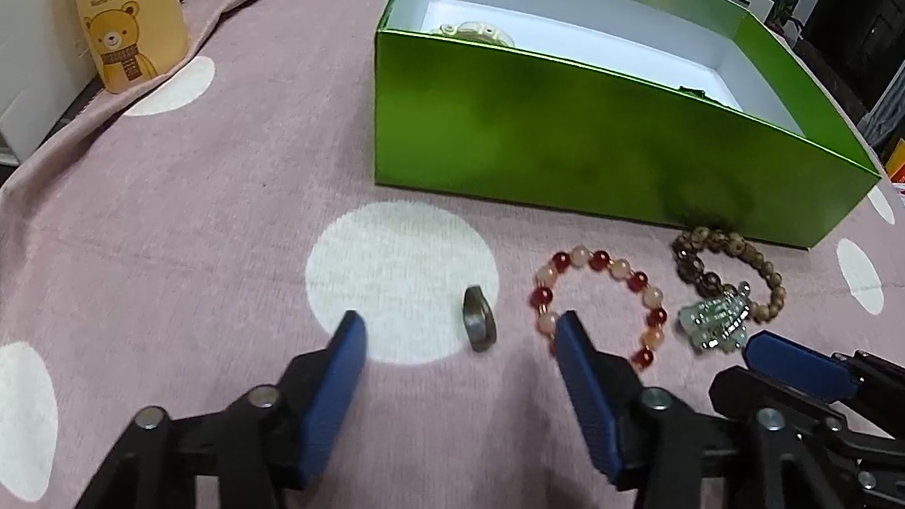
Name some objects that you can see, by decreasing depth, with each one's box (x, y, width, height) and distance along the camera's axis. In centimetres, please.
1. brown wooden bead bracelet: [673, 226, 113, 97]; 17.1 cm
2. red beaded bracelet: [530, 245, 138, 126]; 15.9 cm
3. metal ring: [463, 286, 34, 67]; 13.5 cm

